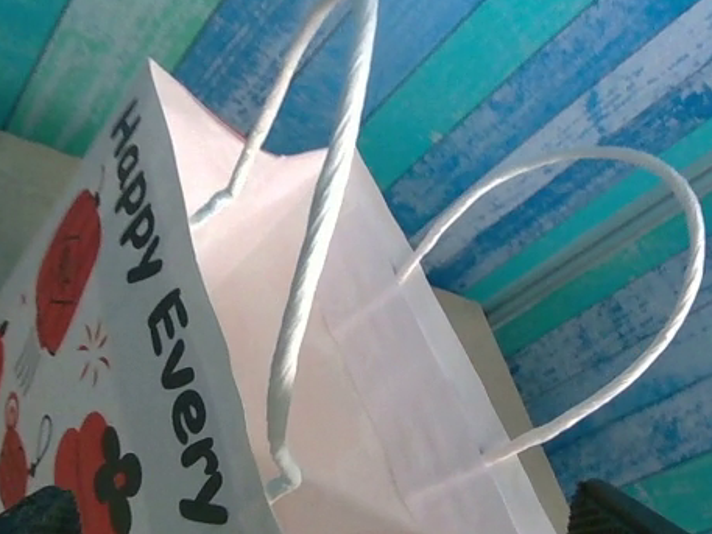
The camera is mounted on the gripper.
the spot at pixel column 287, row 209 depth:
26.6cm
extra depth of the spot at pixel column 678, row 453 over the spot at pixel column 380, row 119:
14.9cm
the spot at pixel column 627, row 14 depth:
61.0cm
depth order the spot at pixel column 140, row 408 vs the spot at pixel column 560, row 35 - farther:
the spot at pixel column 560, row 35
